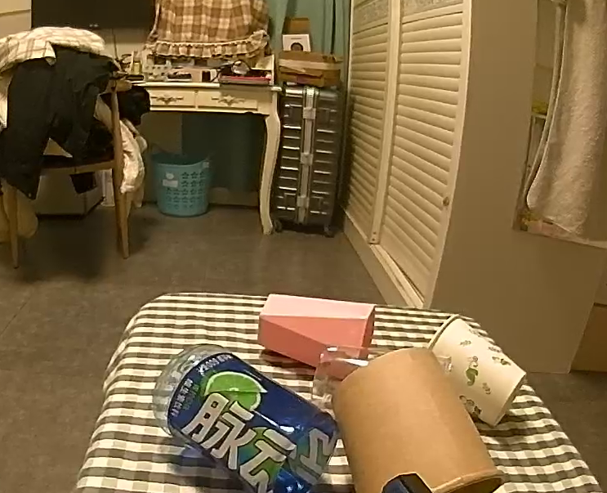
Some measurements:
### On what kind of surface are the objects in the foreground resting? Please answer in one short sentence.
They are resting on a surface covered with a checked cloth.

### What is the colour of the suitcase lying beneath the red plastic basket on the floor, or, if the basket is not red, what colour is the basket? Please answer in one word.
Blue

### Less than 1 metre between the lens and the point at (x=310, y=227)? (Y/N)
N

### Compare the point at (x=121, y=203) with the blue drink bottle @ (x=244, y=424): which one is closer to the camera? Tell me briefly.
The closer one is the blue drink bottle @ (x=244, y=424).

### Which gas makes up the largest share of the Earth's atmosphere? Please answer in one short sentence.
Nitrogen makes up the largest share of the Earth's atmosphere.

### Would the pink box @ (x=318, y=328) be farther from the viewpoint than the brown paper cup @ (x=416, y=432)? (Y/N)
Y

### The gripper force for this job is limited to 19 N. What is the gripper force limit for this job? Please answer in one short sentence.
The gripper force is limited to 19 N.

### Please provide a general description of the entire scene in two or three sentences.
Several items, including a drink bottle, a pink box, a brown cylindrical container and a patterned paper cup, lie on a checked cloth in the foreground. Behind them is a room with a cream desk, a chair draped with clothing, a plastic basket and a metallic suitcase. White louvred doors stand along the right side.

### If you measured straight from the blue drink bottle @ (x=244, y=424) to the brown paper cup @ (x=416, y=432) with a ruler, what would you get? Tell me briefly.
That's roughly 0.10 metres.

